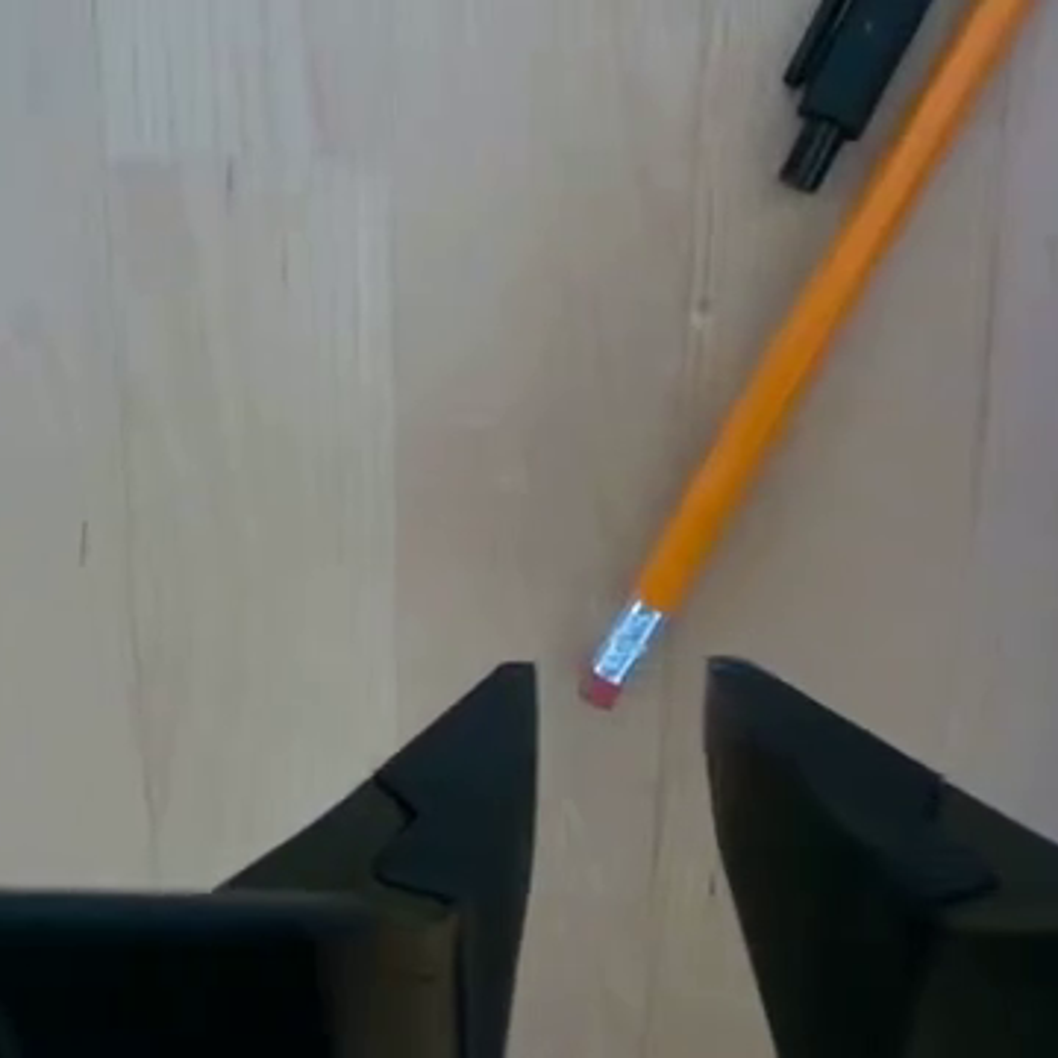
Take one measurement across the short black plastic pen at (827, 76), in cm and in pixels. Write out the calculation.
Real size: about 1.4 cm
Edges: (794, 59), (877, 103)
Size in the image = sqrt((877 - 794)^2 + (103 - 59)^2) = 94 px
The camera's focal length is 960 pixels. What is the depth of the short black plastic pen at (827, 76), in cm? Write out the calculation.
Distance from the camera = focal length * real size / size in the image = 960 * 1.4 / 94 = 14.3 cm
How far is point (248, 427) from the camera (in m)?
0.16
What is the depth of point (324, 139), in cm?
14.8
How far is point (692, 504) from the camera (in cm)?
15.0
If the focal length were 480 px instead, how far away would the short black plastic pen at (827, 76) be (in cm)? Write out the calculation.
Distance from the camera = focal length * real size / size in the image = 480 * 1.4 / 94 = 7.1 cm
